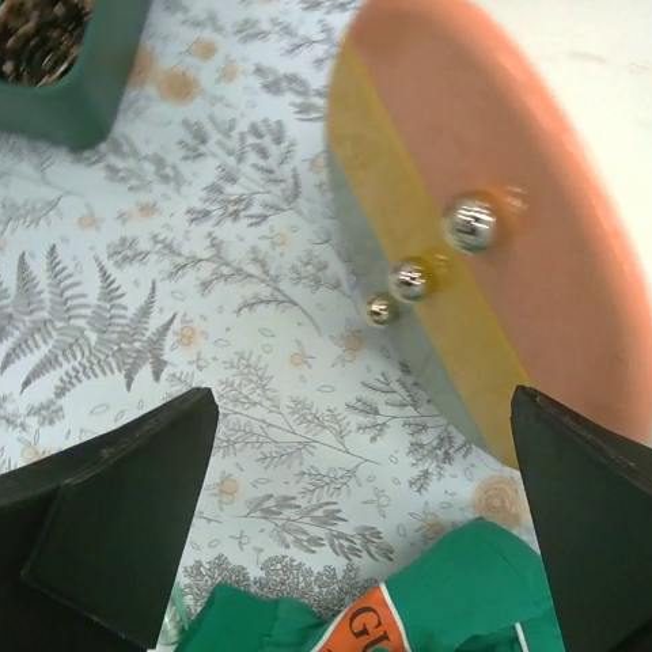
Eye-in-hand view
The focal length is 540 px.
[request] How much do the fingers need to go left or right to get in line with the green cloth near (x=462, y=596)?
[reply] right by 5.7 cm
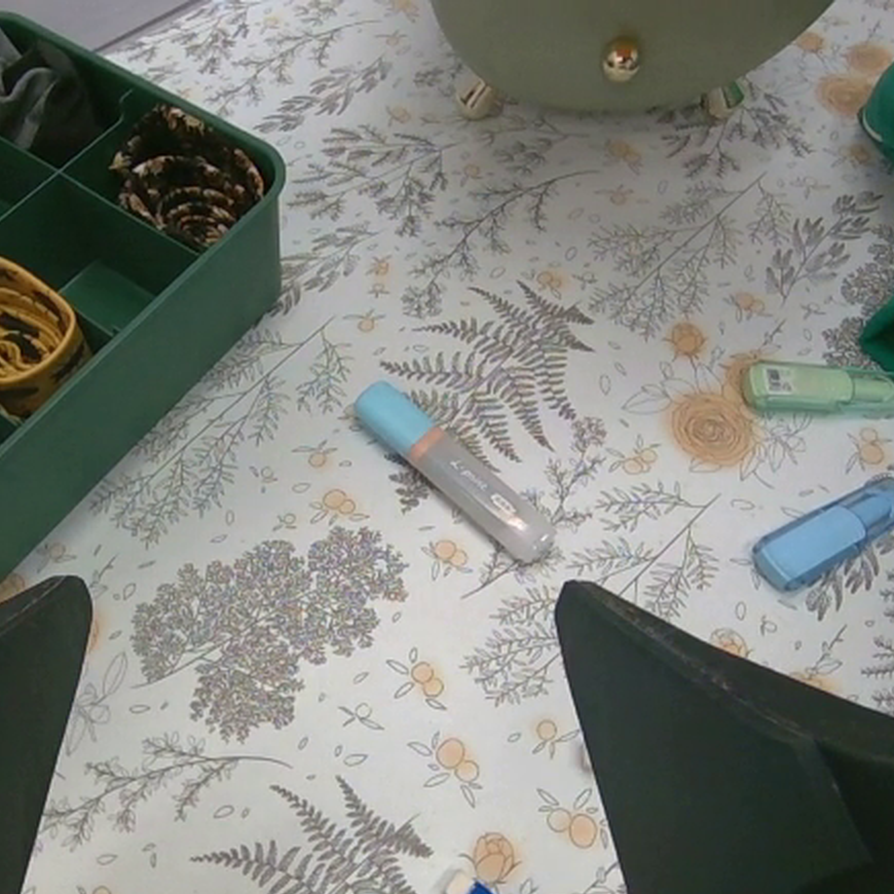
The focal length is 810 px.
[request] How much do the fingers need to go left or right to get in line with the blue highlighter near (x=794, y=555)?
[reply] right by 21.2 cm
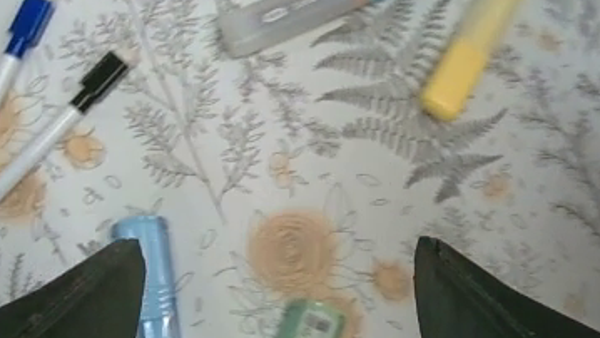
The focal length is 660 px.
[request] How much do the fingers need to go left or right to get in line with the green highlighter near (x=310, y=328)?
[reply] right by 1.4 cm
